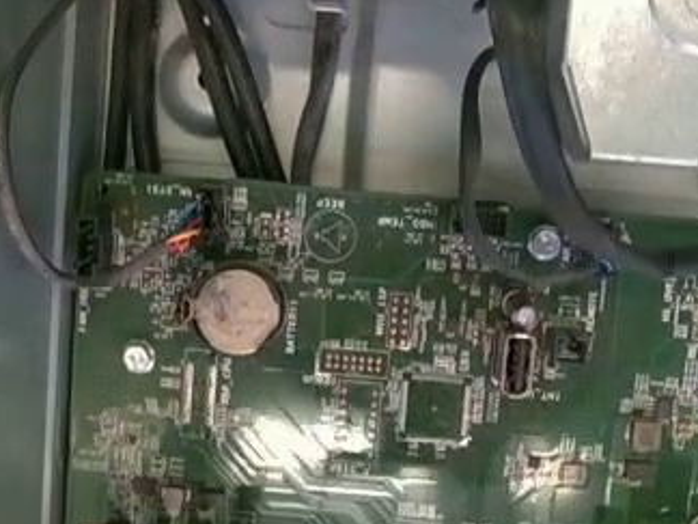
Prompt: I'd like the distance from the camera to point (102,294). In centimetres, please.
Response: approximately 21.1 cm

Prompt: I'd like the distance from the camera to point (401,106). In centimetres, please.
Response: approximately 21.8 cm

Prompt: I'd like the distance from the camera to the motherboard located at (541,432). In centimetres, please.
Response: approximately 21.1 cm

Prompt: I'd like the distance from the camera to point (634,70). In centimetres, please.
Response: approximately 11.9 cm

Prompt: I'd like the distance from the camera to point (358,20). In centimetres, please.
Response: approximately 21.6 cm

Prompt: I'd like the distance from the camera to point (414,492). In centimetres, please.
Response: approximately 21.3 cm

